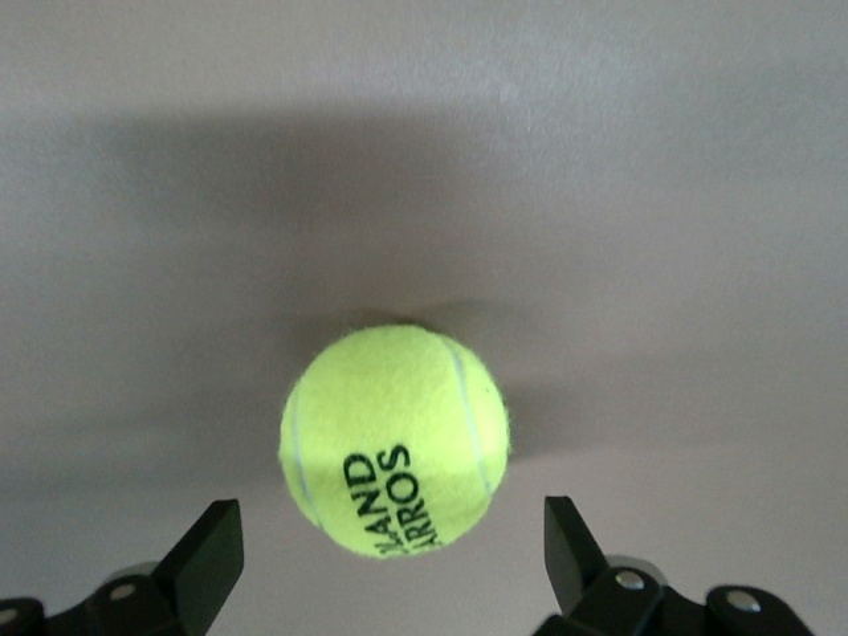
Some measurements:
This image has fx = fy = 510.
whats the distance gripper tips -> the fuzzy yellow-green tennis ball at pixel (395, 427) 4.7 centimetres
